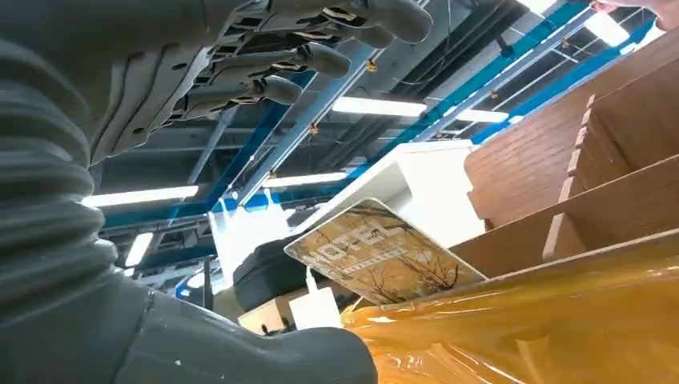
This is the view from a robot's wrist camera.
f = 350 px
How far away from the viewer does the point at (593, 87) sit? [mm] Number only.
=> 193
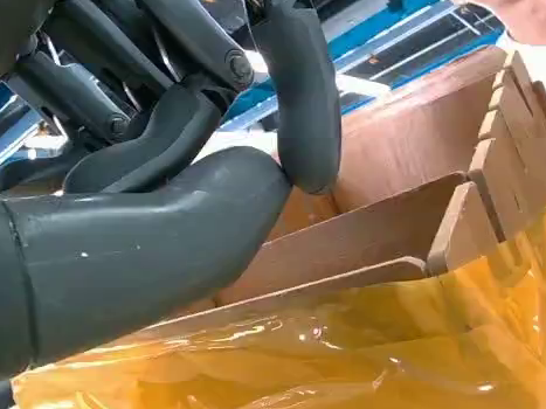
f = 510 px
How far away from the viewer does the point at (453, 201) sit? [mm] Number only.
=> 108
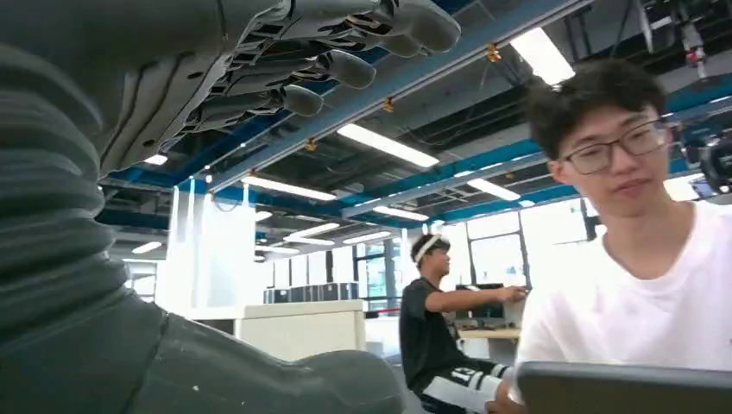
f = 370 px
How far away from the viewer does the point at (287, 354) sit? [mm] Number only.
=> 462
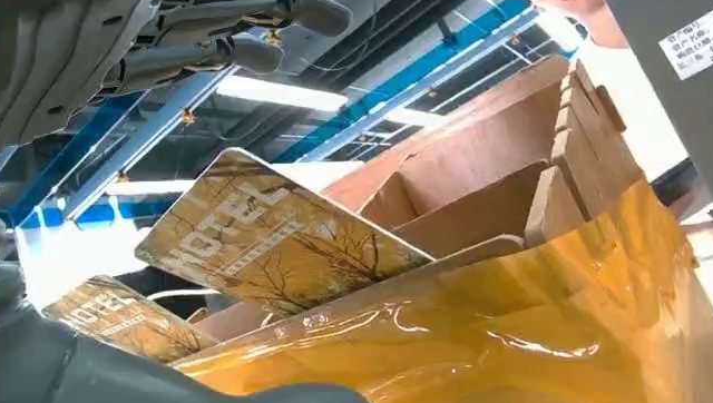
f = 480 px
How far away from the viewer does the point at (224, 178) sit? [mm] Number only.
=> 94
